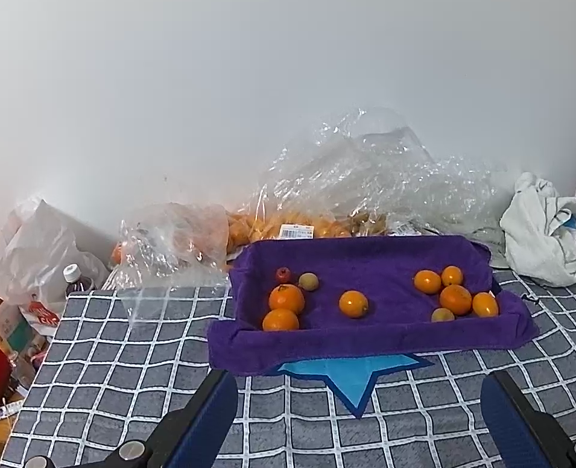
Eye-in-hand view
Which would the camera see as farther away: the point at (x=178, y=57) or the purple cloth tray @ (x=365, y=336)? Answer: The farther one is the point at (x=178, y=57).
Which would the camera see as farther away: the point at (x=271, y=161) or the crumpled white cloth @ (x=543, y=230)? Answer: The farther one is the point at (x=271, y=161).
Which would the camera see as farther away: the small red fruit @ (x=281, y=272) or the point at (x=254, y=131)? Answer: The farther one is the point at (x=254, y=131).
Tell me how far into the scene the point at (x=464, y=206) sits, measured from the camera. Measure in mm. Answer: 621mm or so.
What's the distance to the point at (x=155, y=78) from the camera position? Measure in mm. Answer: Around 584mm.
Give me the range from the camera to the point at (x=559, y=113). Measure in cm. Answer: The point at (x=559, y=113) sits about 57.4cm away.
